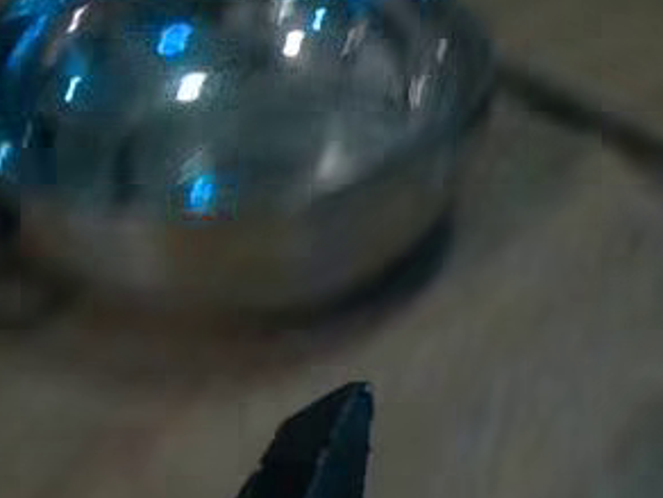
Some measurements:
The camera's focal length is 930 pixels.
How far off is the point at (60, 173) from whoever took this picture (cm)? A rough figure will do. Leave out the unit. 32
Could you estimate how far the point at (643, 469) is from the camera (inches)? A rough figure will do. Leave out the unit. 9
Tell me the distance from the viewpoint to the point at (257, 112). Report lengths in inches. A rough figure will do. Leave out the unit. 14
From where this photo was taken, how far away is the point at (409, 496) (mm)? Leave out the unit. 236
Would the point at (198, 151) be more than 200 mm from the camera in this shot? yes
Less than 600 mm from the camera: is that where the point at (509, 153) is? yes
